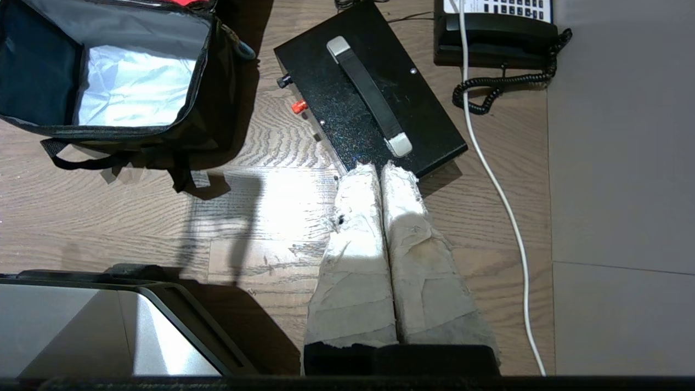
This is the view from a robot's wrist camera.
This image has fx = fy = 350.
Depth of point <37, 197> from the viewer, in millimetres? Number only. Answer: 638
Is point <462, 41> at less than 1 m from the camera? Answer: yes
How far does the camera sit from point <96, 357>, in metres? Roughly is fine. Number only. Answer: 0.35
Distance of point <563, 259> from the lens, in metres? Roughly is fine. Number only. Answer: 0.58
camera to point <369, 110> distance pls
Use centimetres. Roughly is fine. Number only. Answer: 50
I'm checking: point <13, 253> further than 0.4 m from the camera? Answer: yes
